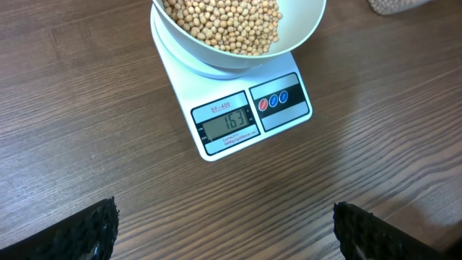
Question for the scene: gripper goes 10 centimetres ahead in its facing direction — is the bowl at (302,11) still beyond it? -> Yes.
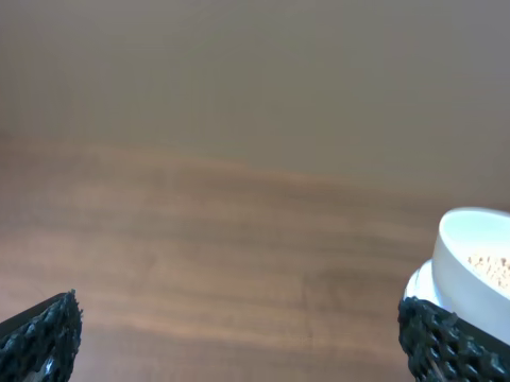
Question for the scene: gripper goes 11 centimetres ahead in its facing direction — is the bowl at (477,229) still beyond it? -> Yes.
